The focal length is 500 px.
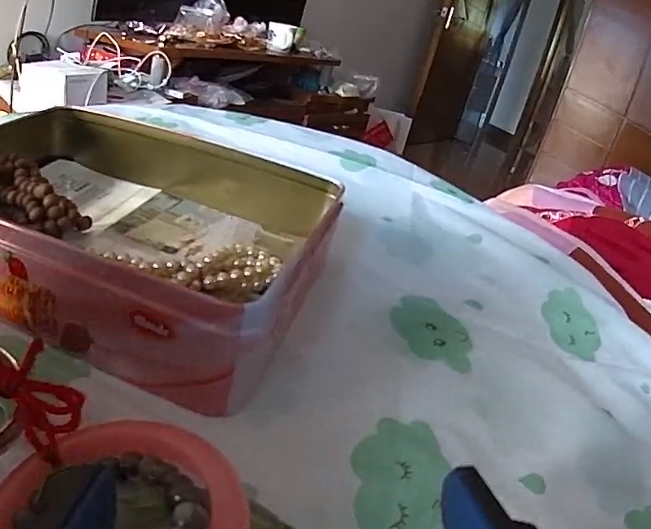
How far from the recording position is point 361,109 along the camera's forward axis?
2067 mm

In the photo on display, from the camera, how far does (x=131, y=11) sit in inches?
53.20

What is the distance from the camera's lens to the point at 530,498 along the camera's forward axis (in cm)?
17.0

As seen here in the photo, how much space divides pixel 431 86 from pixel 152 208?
10.655ft

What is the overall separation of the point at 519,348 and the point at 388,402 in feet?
0.345

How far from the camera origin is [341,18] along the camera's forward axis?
225.0 cm

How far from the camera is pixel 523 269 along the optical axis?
0.349m

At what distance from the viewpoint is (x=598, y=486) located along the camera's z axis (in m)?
0.181

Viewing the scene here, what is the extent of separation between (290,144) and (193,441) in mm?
338

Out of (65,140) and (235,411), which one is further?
(65,140)

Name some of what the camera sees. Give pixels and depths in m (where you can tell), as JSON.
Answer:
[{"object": "red knotted cord", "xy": [20, 380]}, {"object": "pearl necklace", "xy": [224, 269]}, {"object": "pink open tin", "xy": [159, 322], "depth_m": 0.155}, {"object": "brown wooden bead string", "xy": [28, 192]}, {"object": "pink bangle", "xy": [224, 510]}]

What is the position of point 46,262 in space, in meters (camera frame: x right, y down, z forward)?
(-0.097, -0.003, 0.157)

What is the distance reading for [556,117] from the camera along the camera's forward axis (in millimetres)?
2770

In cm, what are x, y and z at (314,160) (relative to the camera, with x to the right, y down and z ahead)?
(-0.8, -8.9, 42.0)

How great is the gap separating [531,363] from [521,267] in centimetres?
11.3

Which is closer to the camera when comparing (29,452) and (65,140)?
(29,452)

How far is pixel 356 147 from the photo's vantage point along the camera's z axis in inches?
19.56
